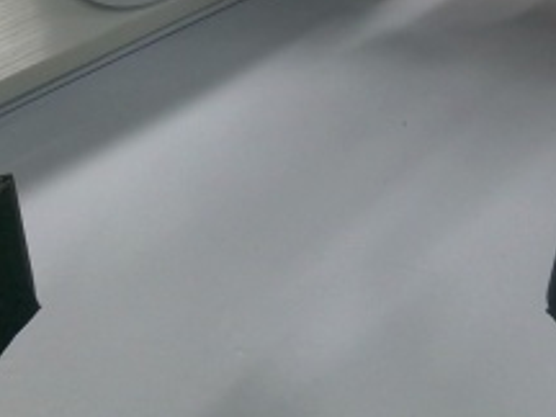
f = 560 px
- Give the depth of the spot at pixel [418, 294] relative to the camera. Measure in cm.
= 16.5
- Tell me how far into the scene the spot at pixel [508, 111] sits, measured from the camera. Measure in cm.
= 21.9
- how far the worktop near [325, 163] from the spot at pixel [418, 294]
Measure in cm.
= 5.9
